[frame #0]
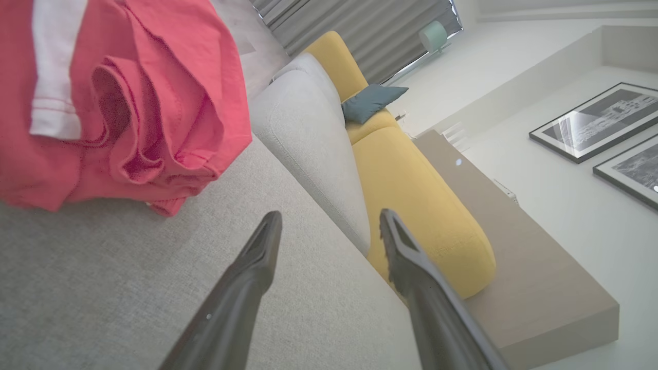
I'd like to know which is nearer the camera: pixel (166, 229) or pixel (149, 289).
pixel (149, 289)
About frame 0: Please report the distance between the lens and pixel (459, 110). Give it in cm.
about 188.6 cm
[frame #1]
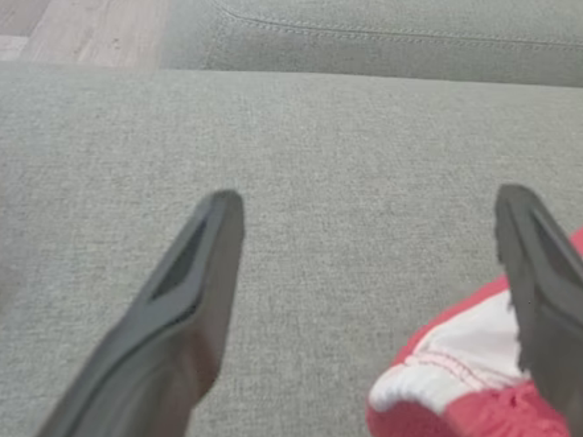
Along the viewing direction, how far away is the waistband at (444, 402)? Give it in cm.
about 13.8 cm
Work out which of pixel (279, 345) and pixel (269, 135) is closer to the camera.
pixel (279, 345)
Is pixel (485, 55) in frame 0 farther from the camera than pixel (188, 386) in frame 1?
yes
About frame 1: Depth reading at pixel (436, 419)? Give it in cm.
about 14.0 cm
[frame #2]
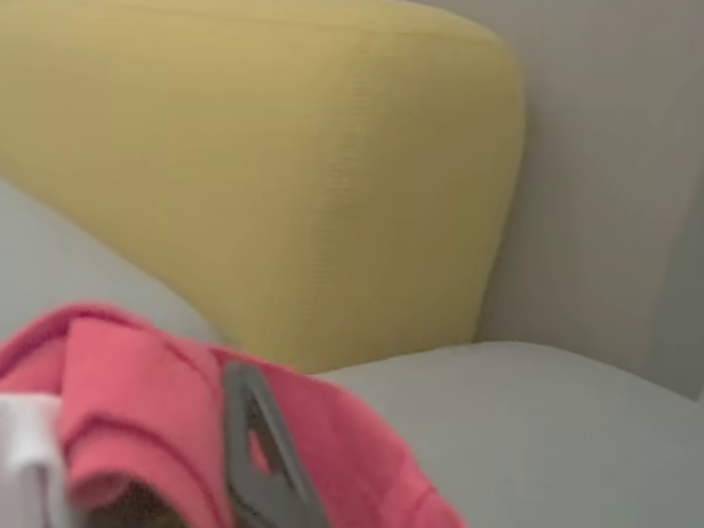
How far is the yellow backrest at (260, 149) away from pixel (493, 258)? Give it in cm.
about 32.5 cm
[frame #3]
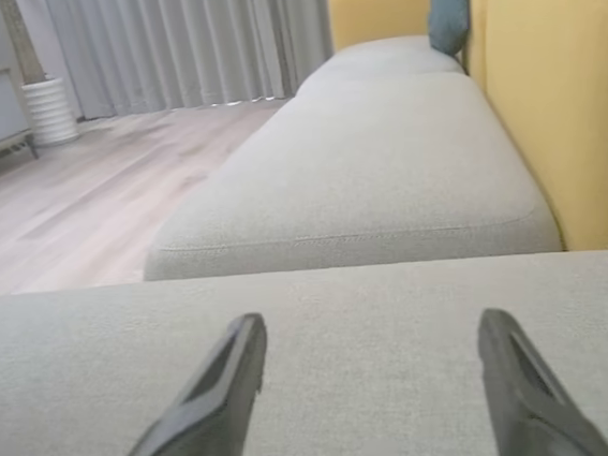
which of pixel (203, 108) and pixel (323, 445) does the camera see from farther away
pixel (203, 108)
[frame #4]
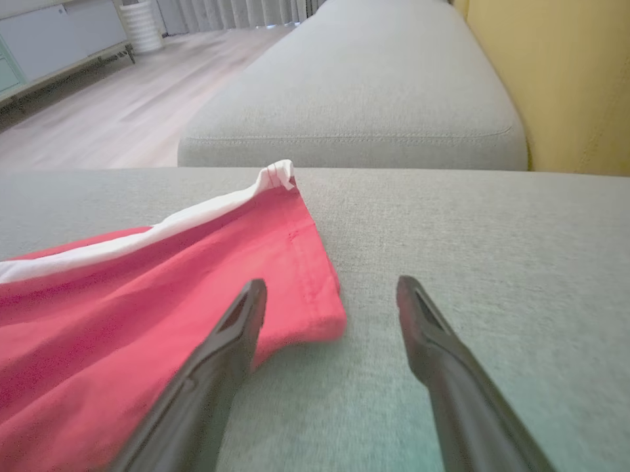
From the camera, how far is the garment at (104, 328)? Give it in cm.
about 16.0 cm
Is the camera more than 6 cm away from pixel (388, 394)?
yes
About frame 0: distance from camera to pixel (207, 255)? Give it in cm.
about 21.9 cm
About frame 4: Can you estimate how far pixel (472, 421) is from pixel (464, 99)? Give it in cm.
about 52.5 cm
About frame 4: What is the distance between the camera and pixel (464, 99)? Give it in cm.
about 48.6 cm
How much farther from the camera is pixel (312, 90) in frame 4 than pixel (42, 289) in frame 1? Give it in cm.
31.6 cm
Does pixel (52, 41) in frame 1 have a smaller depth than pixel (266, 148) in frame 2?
no
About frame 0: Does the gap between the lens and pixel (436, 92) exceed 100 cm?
yes
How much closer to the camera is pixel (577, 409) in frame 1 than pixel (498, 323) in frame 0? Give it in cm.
72.0 cm
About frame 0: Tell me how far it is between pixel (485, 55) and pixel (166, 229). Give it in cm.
about 297.3 cm
